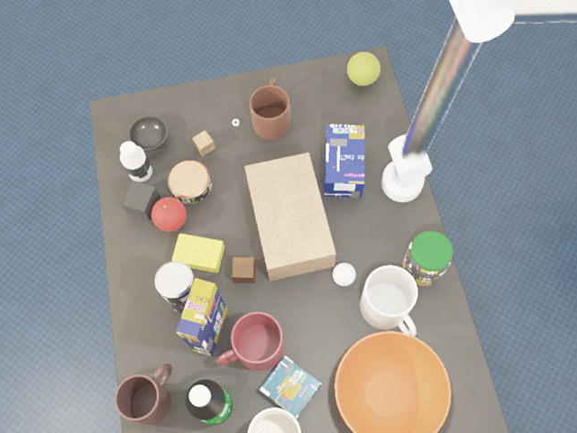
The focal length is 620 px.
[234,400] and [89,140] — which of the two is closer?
[234,400]

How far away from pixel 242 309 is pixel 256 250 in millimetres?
121

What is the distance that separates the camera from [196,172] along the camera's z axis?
48.98 inches

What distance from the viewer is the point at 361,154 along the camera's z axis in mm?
1215

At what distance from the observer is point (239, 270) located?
116.0 centimetres

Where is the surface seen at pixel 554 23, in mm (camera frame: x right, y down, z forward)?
(956, -690, 2224)

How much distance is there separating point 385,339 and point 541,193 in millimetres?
1128

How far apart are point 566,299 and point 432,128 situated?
1.094m

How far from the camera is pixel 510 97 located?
6.932 ft

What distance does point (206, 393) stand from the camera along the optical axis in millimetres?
947

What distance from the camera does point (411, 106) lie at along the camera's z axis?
2.110m

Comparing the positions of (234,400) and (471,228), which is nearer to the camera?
(234,400)

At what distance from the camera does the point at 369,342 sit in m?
1.087

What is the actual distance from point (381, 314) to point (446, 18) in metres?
1.538

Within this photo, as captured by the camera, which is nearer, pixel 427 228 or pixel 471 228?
pixel 427 228

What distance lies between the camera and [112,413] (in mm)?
1760

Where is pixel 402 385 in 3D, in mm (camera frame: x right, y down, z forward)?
(203, 301, 1108)
